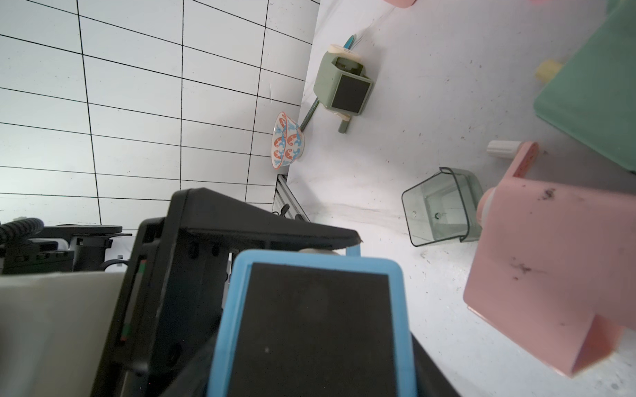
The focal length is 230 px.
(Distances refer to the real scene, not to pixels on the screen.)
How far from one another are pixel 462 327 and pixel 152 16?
2.184 feet

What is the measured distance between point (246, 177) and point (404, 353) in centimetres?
62.3

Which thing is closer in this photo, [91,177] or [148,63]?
[148,63]

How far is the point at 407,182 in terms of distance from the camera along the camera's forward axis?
253 mm

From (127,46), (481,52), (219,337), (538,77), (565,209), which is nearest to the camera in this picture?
(219,337)

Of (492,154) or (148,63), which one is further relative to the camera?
(148,63)

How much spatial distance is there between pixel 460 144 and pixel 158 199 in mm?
646

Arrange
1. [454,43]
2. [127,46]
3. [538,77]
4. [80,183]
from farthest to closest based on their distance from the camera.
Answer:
1. [80,183]
2. [127,46]
3. [454,43]
4. [538,77]

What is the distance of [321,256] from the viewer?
0.247 ft

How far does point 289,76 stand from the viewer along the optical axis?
578 millimetres

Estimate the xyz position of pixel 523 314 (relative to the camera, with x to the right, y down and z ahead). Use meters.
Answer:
(0.099, 0.052, 0.115)

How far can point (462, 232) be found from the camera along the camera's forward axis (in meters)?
0.197

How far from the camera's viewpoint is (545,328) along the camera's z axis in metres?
0.108

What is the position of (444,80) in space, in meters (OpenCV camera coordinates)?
(0.117, -0.102, 0.218)

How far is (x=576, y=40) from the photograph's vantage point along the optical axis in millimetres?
142

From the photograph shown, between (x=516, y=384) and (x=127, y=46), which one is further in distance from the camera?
(x=127, y=46)

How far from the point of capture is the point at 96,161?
497 mm

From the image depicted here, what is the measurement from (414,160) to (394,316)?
0.205 m

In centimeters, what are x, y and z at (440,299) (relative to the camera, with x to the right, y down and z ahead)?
(11.1, 8.5, 21.4)

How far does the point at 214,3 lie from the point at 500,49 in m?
0.531

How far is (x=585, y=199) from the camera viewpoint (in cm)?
9.9

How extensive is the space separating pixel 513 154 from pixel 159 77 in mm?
608

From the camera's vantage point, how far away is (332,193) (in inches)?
15.74
